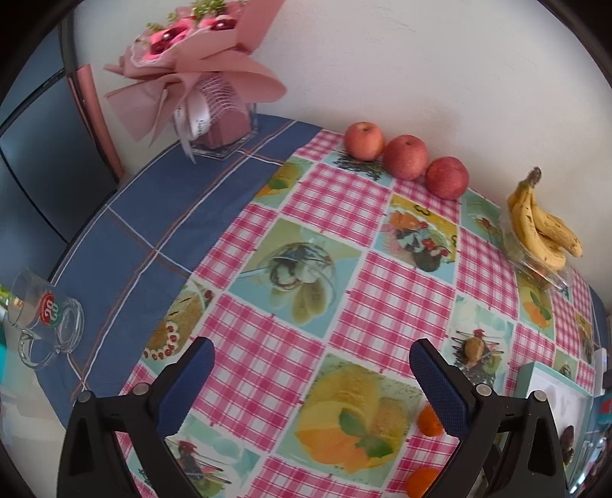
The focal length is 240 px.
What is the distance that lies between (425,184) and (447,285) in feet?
0.66

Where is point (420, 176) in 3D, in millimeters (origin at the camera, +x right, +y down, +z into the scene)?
(200, -167, 366)

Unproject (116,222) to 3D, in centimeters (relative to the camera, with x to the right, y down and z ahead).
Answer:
(-32.1, -7.8, 28.5)

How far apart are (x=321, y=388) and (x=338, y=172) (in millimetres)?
299

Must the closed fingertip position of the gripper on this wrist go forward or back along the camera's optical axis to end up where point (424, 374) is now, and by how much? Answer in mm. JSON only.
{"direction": "back", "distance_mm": 42}

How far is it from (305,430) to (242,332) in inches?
4.52

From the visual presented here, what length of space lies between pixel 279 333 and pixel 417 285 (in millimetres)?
167

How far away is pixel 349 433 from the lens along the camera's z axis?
0.18 metres

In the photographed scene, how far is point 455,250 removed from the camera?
28.2 cm

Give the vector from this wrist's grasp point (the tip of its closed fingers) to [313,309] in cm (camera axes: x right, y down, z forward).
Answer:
(0.4, 0.6, 11.0)

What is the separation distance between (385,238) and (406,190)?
121mm

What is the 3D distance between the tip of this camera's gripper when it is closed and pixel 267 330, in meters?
0.11

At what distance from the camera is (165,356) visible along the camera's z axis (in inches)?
7.97

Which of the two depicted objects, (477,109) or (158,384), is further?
(477,109)

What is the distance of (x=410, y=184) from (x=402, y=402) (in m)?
0.33

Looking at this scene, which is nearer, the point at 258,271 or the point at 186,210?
the point at 258,271

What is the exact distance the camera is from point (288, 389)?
0.20 metres

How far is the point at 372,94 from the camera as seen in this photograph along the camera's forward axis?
12.87 inches

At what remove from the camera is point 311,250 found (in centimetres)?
27.3

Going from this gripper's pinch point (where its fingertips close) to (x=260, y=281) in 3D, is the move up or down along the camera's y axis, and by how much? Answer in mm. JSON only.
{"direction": "up", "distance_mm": 22}

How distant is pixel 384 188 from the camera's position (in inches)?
13.03

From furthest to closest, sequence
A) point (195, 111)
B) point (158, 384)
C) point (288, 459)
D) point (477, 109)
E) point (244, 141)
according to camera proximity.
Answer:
point (244, 141) > point (477, 109) > point (195, 111) > point (288, 459) > point (158, 384)

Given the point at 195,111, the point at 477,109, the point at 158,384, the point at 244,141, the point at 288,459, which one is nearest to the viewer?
the point at 158,384

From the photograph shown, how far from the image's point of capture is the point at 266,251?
0.887ft

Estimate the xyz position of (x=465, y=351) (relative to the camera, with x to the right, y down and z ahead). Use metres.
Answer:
(0.181, 0.095, 0.218)

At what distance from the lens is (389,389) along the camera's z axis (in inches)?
7.93

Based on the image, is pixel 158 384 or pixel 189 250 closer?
pixel 158 384
